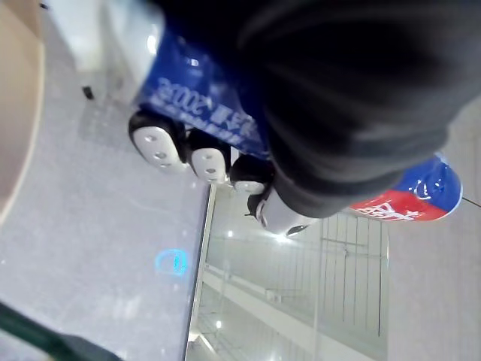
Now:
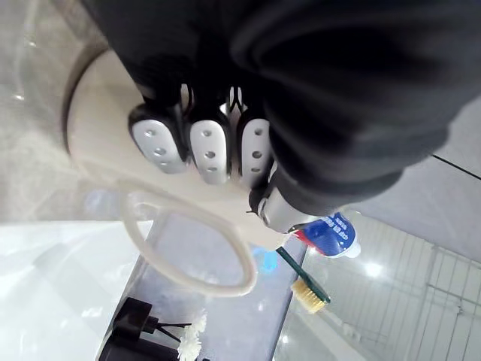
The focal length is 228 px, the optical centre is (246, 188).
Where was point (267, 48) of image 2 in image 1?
on the gripper
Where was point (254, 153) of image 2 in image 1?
moved
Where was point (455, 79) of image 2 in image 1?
on the gripper
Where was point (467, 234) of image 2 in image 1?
hidden
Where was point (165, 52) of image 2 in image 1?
moved
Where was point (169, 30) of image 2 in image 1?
moved
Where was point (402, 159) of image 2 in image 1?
on the gripper
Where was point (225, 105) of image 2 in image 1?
moved
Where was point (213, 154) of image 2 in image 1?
moved
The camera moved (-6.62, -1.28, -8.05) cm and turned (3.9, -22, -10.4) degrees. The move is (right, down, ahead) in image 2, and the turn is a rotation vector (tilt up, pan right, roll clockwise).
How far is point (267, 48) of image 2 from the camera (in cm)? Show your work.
In image 1: it moves with the camera, so can't triangulate
Depth ~ 5.9 cm
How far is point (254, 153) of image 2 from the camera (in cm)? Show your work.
In image 1: it moved, so can't triangulate
Depth ~ 9.6 cm
